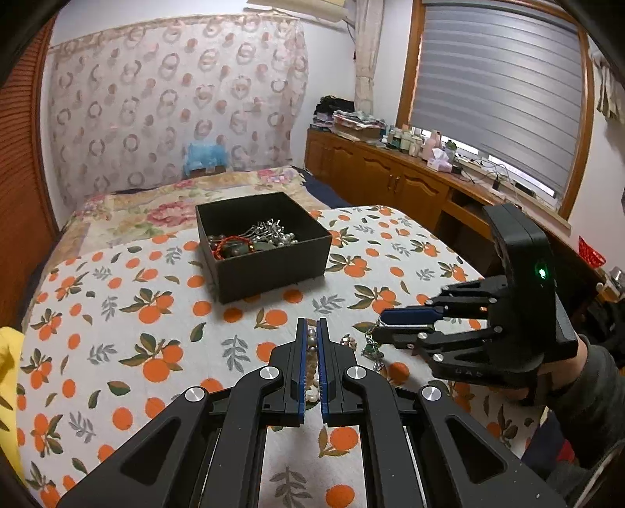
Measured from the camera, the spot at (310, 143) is 212.6 cm away.
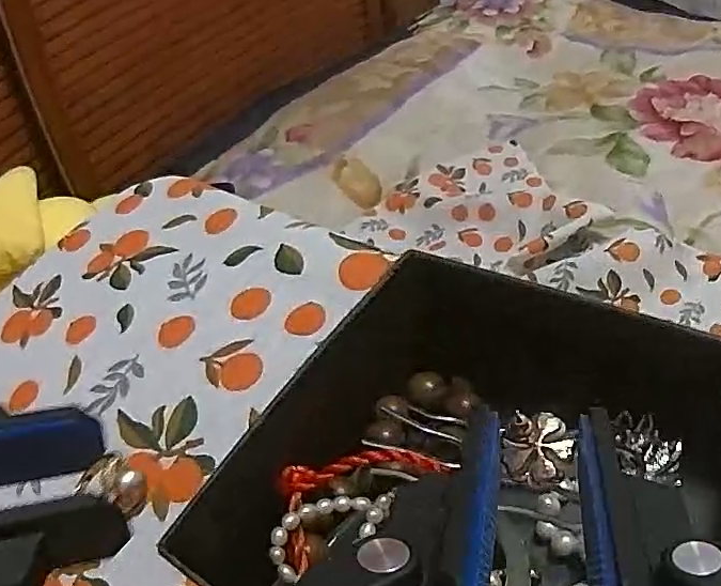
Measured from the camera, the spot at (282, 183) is 83.5 cm away.
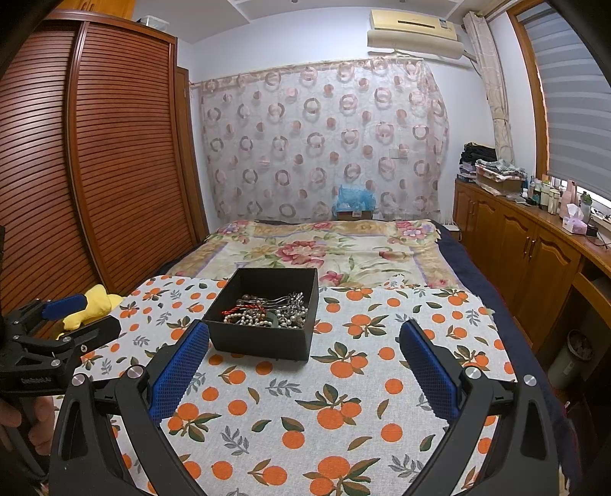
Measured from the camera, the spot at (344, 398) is 21.3 cm away.
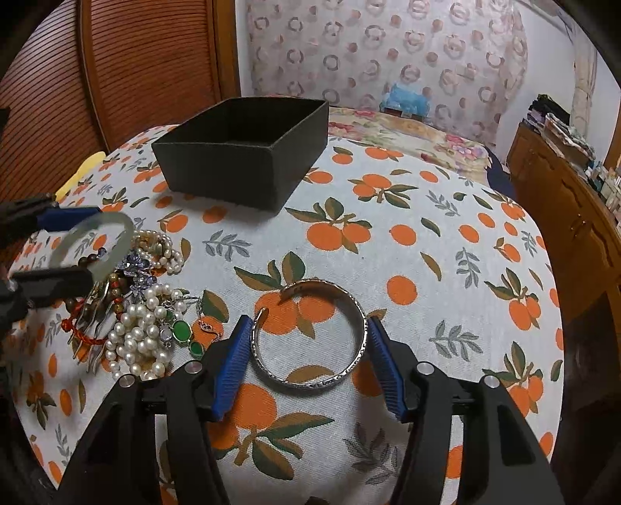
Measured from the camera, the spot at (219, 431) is 9.1 cm away.
